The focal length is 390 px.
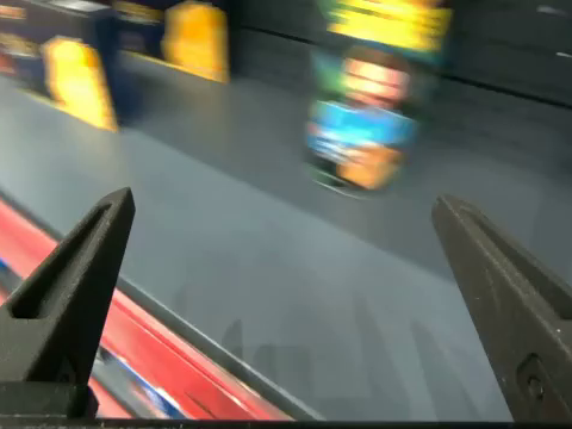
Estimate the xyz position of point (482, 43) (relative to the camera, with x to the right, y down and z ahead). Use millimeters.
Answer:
(150, -132, 311)

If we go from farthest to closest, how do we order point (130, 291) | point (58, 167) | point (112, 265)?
point (58, 167), point (130, 291), point (112, 265)

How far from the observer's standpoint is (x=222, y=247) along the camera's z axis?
0.261 m

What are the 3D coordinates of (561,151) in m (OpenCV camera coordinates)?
(0.221, -0.050, 0.330)

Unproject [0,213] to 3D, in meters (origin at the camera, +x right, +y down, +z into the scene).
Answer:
(-0.219, 0.000, 0.282)

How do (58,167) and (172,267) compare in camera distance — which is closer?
(172,267)

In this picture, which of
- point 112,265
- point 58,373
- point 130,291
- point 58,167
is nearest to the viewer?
point 58,373

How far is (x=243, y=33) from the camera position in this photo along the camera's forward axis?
412 millimetres

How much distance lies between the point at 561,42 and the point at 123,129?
0.351 meters

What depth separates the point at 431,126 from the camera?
14.58 inches

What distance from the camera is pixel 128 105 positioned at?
0.348 metres

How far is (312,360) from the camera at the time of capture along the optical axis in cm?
21.2

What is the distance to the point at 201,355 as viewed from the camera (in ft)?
0.710

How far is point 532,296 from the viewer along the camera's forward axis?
0.284 feet

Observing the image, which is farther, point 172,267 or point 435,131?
point 435,131

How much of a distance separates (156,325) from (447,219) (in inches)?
6.94

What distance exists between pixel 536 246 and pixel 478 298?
0.701ft

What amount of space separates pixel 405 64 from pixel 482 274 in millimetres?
187

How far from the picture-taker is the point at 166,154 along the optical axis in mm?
328

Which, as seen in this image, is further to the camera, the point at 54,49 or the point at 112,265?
the point at 54,49

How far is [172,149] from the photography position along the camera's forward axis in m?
0.333

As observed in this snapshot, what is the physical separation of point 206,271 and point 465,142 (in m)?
0.261

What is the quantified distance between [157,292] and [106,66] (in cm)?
20.3
